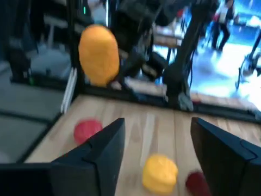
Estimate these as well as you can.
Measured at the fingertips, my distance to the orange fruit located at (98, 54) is 5.7 inches.
